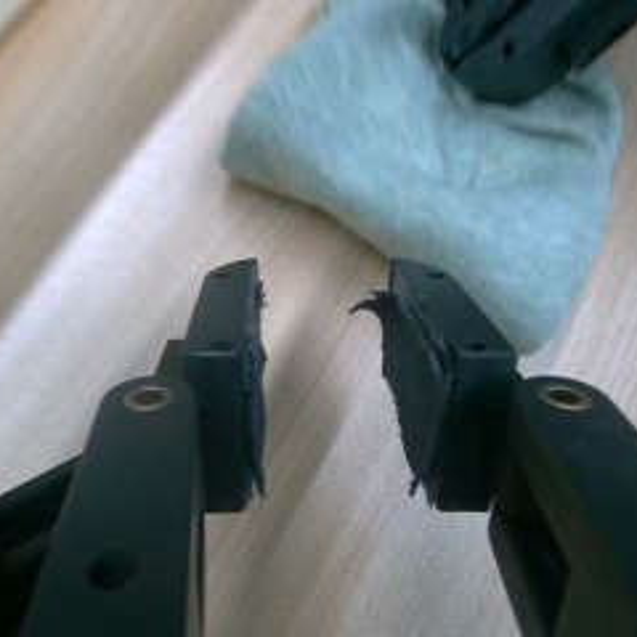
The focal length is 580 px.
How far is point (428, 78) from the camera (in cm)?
12.3
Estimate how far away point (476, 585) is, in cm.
11.9
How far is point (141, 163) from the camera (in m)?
0.14
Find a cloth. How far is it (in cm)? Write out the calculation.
Pixel: (439, 160)
Endpoints: (293, 43), (600, 232)
Size in the image = sqrt((600 - 293)**2 + (232 - 43)**2) = 361 px
Real size ~ 7.3 cm
Depth = focal length * real size / size in the image = 580 * 7.3 / 361 = 11.7 cm
